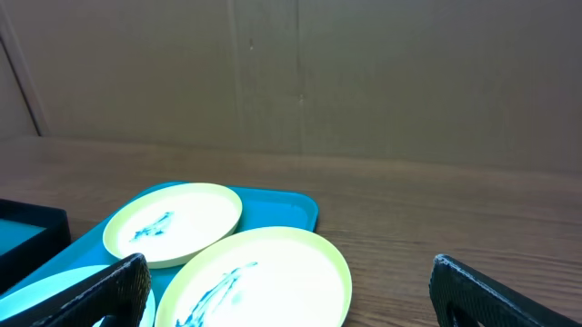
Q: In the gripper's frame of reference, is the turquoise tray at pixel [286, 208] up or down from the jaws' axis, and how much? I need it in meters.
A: 0.182 m down
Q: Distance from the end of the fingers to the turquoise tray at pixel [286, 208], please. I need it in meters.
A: 0.362 m
